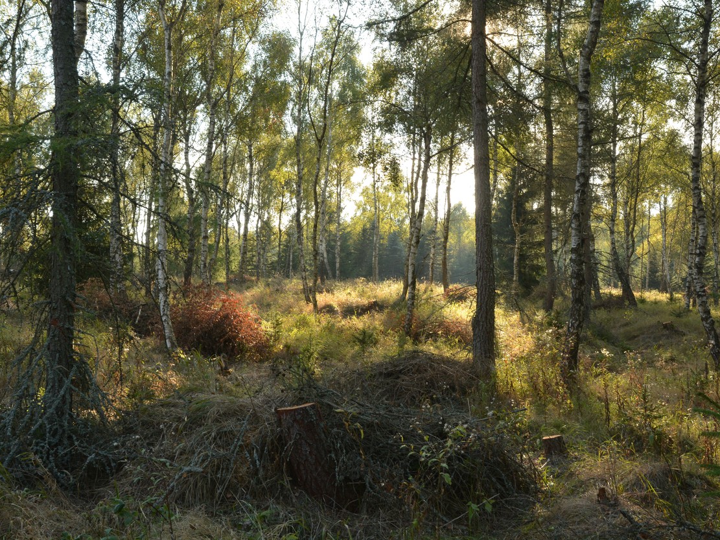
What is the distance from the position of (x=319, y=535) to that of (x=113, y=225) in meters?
3.34

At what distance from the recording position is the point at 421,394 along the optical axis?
641 cm

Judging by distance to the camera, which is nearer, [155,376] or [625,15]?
[155,376]

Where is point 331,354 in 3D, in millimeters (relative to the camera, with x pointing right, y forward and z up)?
(-573, 9552, -1711)

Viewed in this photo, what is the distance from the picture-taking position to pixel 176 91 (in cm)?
1305

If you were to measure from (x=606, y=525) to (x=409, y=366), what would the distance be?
3.78 metres

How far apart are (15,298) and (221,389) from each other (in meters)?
2.49

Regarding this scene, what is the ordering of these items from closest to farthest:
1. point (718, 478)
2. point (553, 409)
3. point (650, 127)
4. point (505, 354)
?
point (718, 478), point (553, 409), point (505, 354), point (650, 127)

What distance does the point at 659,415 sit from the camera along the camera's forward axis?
16.0ft

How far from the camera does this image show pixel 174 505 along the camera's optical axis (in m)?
3.62

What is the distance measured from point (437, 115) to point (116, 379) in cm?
838

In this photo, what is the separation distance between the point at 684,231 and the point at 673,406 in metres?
35.8

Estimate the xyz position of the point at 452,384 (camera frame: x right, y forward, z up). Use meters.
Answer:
(1.34, 6.79, -1.65)

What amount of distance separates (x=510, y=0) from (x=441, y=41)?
91.3 inches

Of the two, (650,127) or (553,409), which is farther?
(650,127)

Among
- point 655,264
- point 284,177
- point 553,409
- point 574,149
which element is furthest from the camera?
point 655,264

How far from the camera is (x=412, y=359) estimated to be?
23.2 ft

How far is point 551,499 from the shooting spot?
3.86 meters

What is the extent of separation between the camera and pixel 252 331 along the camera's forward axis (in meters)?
9.82

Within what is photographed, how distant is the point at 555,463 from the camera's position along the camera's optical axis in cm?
467

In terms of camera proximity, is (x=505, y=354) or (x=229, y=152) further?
(x=229, y=152)

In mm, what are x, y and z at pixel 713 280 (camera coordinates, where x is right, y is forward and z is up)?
(17745, 23227, -522)

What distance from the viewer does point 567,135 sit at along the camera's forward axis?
16.9 m
